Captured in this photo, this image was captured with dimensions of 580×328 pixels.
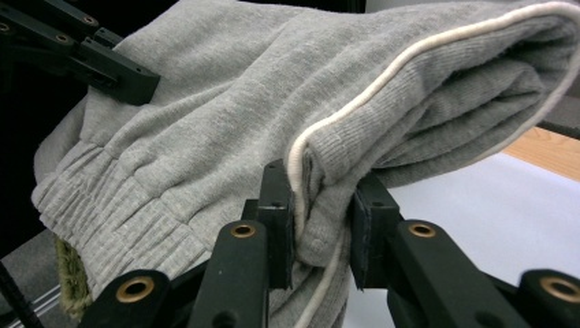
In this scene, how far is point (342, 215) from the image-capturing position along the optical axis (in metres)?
0.088

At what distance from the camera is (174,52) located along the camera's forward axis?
17.1 centimetres

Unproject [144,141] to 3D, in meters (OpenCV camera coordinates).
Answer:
(-0.078, -0.013, 0.161)

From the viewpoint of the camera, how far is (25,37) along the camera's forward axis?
13.8cm

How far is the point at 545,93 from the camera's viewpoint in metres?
0.097

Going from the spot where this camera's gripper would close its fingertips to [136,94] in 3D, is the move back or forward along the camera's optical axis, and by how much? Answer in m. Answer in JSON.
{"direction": "forward", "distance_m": 0.053}

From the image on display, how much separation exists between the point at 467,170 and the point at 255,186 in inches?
13.32

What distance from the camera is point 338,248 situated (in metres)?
0.089

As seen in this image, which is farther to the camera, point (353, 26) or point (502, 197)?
point (502, 197)

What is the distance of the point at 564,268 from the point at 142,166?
0.350m

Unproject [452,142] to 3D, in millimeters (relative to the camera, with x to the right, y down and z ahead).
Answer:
(55, -7, 99)

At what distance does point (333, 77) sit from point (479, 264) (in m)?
0.273

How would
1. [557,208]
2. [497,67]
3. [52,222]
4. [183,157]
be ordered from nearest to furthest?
[497,67] → [183,157] → [52,222] → [557,208]

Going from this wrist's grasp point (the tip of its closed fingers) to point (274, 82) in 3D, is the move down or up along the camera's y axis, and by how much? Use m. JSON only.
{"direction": "up", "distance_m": 0.042}

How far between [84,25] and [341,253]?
0.189 m

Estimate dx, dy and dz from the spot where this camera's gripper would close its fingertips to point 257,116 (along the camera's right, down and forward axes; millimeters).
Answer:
(-22, -28, 9)

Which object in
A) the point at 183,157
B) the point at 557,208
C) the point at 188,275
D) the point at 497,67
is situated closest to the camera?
the point at 188,275

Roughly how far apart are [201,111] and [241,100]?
0.089 feet

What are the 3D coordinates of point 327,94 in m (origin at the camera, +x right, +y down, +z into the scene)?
(0.013, -0.024, 0.102)

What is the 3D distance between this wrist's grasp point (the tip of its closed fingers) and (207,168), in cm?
4.8

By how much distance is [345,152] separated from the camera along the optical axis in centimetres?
8.2

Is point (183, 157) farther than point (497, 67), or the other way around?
point (183, 157)

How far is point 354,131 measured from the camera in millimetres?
81

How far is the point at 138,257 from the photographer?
0.414 ft

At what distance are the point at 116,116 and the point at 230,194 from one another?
100 mm

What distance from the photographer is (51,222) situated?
156 millimetres
